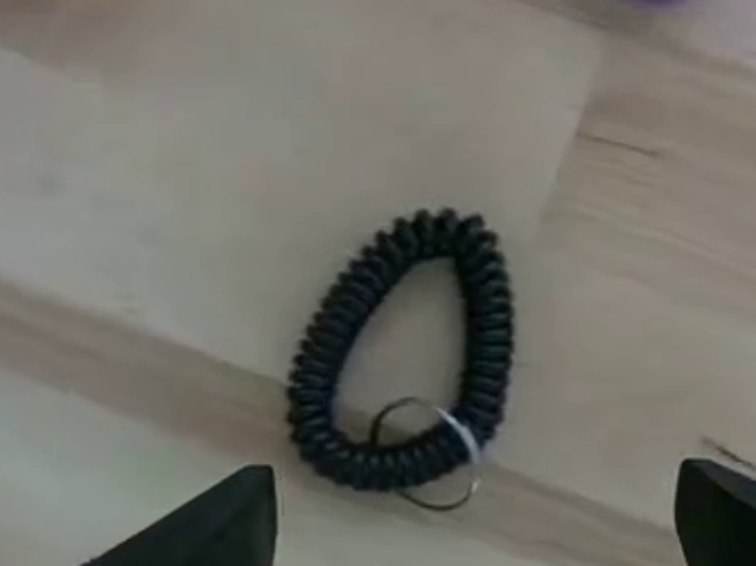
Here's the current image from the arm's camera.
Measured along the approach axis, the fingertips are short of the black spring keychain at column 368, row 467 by 4 centimetres.
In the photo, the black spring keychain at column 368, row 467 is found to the left of the gripper.
